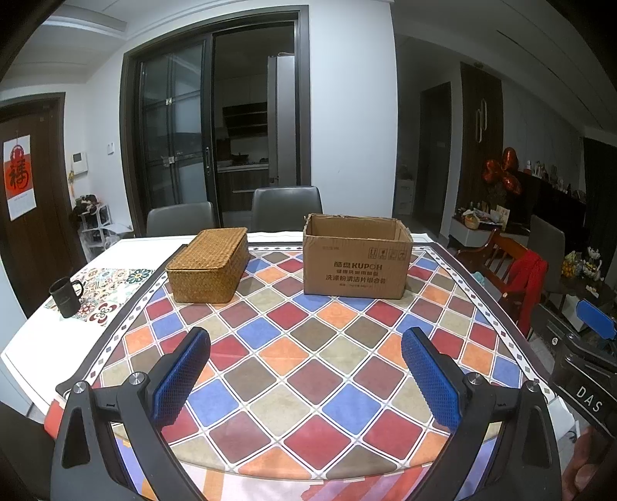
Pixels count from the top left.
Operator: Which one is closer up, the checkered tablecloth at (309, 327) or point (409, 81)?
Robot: The checkered tablecloth at (309, 327).
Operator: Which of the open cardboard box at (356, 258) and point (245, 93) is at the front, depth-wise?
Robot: The open cardboard box at (356, 258).
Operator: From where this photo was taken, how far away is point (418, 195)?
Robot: 336.1 cm.
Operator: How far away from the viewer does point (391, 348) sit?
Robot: 39.7 cm.
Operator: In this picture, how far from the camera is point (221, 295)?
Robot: 51.7 cm.
